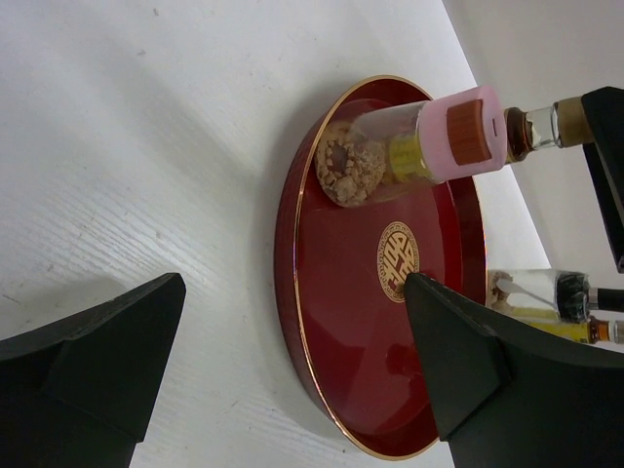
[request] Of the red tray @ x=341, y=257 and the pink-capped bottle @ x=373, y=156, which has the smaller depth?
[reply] the pink-capped bottle
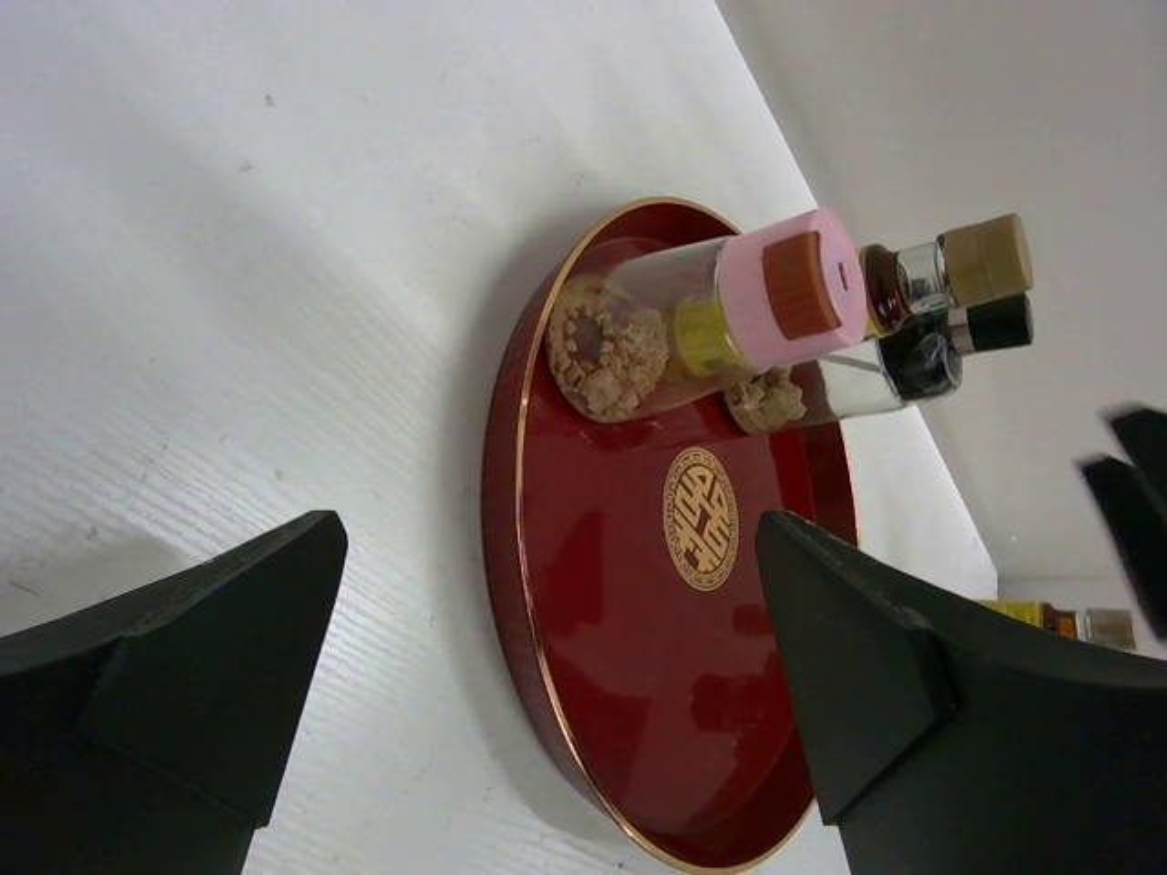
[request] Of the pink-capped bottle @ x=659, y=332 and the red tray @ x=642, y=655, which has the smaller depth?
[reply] the pink-capped bottle
